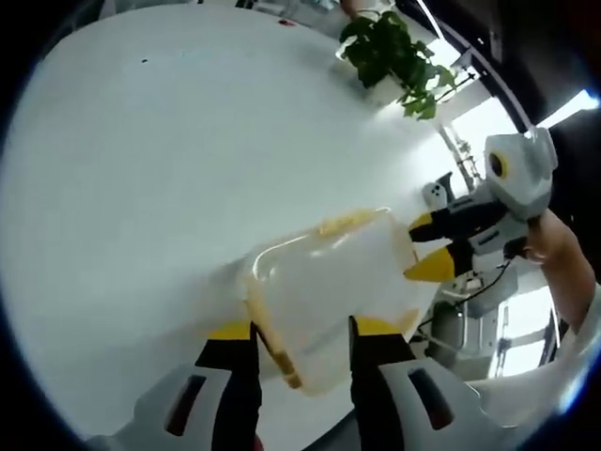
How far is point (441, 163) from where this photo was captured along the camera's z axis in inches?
31.22

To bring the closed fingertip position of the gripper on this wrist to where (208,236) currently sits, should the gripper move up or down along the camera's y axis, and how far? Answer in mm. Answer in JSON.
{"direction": "up", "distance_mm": 41}

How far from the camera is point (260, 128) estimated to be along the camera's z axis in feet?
0.763

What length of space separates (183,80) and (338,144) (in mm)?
272

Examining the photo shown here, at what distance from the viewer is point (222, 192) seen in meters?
0.181

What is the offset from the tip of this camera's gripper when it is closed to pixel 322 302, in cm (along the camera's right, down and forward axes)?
(2.0, 2.8, 6.9)

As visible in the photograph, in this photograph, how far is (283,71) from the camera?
1.031 feet

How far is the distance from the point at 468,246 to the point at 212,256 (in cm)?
22.9

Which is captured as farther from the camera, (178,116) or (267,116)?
(267,116)

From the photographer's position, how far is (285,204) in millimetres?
217

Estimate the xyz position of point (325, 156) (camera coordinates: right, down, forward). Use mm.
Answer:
(29, -102, 282)

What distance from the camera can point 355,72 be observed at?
559 mm

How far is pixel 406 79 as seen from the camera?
0.376 meters

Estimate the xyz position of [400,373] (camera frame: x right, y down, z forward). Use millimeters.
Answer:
(34, 53, 50)

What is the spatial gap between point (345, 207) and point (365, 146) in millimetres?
177

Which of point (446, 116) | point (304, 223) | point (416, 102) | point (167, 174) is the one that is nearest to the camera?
point (167, 174)

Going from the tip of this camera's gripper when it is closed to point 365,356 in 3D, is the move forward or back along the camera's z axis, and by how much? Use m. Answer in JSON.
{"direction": "back", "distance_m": 0.055}

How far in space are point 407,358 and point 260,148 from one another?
0.239 metres

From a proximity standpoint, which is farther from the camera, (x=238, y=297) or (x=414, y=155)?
(x=414, y=155)

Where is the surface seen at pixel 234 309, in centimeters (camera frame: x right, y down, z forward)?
(-6.1, 7.2, 15.3)

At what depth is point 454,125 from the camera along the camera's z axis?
3.460 meters

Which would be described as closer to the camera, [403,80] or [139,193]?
[139,193]

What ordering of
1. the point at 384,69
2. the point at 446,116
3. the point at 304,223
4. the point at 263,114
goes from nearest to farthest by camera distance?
the point at 304,223 → the point at 263,114 → the point at 384,69 → the point at 446,116

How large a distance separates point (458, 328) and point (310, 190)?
1209 millimetres

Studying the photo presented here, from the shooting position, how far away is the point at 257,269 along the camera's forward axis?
0.173 meters

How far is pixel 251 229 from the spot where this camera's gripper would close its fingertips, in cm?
9.2

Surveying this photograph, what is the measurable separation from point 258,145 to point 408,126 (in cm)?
71.3
